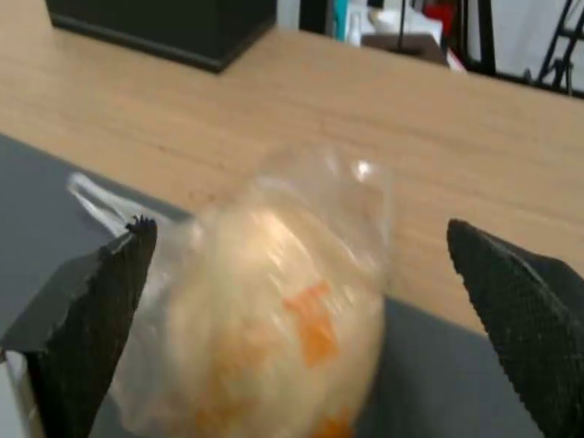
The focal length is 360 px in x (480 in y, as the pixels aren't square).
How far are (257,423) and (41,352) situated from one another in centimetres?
5.4

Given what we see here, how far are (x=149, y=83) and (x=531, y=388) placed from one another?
0.280 meters

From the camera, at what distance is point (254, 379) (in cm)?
9.6

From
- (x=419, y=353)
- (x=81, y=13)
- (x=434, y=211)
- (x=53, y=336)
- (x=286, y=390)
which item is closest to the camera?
(x=53, y=336)

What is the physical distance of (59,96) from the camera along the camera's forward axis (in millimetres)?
260

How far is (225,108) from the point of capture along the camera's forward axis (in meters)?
0.264

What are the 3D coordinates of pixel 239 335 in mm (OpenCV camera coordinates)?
(-14, 23, 96)

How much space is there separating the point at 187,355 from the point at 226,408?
0.60 inches

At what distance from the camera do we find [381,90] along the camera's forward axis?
0.297m

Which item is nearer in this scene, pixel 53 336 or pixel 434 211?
pixel 53 336

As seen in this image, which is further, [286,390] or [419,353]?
[419,353]

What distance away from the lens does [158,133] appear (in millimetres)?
237

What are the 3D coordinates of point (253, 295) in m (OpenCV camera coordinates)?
(-0.010, 0.015, 0.096)

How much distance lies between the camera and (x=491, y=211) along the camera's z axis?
20.9 centimetres

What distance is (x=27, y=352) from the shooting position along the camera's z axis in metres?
0.067

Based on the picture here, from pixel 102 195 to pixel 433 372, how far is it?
0.171 metres

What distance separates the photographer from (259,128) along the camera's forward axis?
249 mm

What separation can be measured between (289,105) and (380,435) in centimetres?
19.2

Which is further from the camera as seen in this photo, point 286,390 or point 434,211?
point 434,211

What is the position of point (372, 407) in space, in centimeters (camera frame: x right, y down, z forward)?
(3.0, 5.2, 13.3)

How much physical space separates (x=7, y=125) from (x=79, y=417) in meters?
0.226

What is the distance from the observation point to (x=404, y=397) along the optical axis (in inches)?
5.34

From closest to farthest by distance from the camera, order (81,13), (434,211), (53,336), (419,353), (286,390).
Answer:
(53,336)
(286,390)
(419,353)
(434,211)
(81,13)
